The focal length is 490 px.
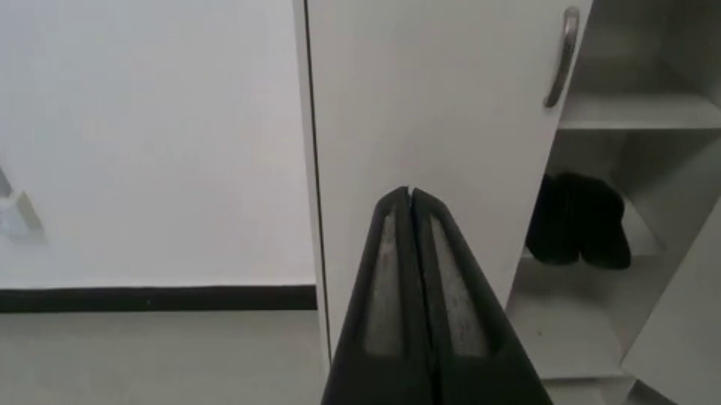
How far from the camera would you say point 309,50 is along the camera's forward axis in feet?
1.300

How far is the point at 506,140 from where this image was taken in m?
0.464

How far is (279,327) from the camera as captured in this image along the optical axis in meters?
0.921

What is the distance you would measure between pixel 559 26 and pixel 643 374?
0.540 metres

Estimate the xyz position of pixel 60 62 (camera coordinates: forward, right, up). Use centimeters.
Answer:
(66.9, -39.9, 18.6)

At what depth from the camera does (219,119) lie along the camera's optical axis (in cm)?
71.9

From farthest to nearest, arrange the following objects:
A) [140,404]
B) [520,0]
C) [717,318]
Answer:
[140,404]
[717,318]
[520,0]

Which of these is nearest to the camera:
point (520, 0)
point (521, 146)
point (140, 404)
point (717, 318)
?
point (520, 0)

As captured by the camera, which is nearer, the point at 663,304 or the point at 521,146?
the point at 521,146

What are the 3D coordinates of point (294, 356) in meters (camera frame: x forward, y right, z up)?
(0.878, -0.120, -0.278)

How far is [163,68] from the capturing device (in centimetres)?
67.7

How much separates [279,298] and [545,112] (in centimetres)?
63.9

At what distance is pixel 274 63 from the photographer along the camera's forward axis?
673 millimetres

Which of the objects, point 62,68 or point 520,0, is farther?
point 62,68

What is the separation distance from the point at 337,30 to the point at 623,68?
444mm

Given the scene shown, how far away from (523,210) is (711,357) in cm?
34.6

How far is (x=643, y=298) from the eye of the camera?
2.210 ft

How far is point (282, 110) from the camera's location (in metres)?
0.713

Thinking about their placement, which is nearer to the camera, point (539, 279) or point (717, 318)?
point (717, 318)

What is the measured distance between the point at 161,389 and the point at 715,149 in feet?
2.882

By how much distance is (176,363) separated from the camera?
0.865 meters

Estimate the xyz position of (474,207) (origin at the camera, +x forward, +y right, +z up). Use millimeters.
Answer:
(510, 118, -5)

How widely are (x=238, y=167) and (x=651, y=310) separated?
630 millimetres
